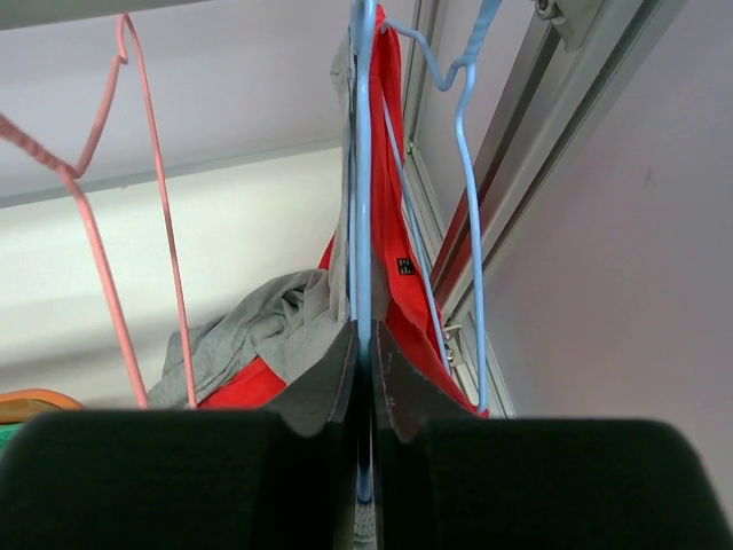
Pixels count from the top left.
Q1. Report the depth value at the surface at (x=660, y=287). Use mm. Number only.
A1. 303

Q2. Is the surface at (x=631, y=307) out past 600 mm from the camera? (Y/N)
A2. N

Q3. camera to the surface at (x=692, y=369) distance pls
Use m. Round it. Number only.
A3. 0.29

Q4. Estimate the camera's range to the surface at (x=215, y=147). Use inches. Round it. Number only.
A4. 27

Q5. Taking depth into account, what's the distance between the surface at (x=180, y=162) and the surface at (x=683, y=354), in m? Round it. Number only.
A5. 0.67

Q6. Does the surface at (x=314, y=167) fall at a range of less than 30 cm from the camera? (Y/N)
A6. N

